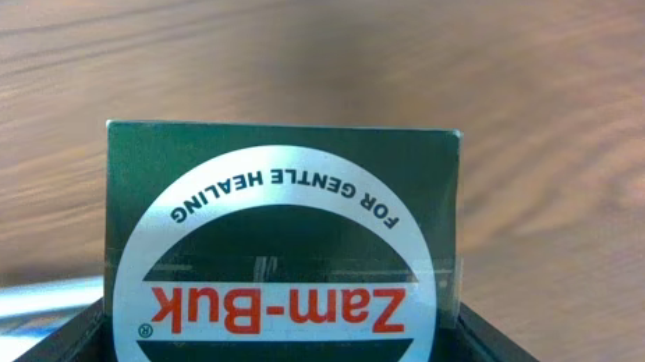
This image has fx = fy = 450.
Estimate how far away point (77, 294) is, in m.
0.283
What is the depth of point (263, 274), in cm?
7.9
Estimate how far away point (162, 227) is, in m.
0.079
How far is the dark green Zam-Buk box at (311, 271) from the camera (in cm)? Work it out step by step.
True size ≈ 6.2 cm
Opposite edges: (106, 268), (456, 274)
Size in pixels = √((456 − 106)² + (274 − 268)²) = 350 px
Depth = focal length × true size / size in pixels = 450 × 6.2 / 350 = 8.0 cm
